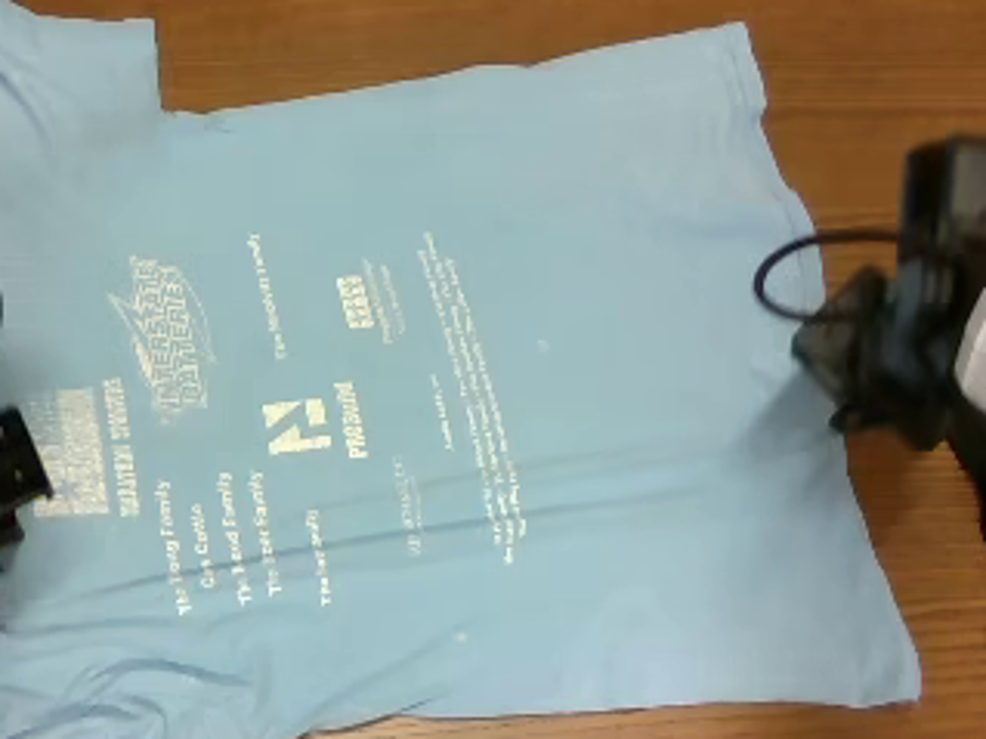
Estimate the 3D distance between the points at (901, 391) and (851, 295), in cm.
7.8
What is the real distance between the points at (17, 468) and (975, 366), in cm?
47.9
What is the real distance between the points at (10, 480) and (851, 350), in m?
0.481
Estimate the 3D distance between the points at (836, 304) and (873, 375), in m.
0.060
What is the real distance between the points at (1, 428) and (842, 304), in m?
0.490
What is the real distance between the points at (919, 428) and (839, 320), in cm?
7.7
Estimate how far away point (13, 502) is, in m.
0.758
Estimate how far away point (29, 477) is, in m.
0.765
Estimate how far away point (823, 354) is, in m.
0.822
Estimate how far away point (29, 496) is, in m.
0.759
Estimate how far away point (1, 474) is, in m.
0.769
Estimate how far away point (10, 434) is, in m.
0.783
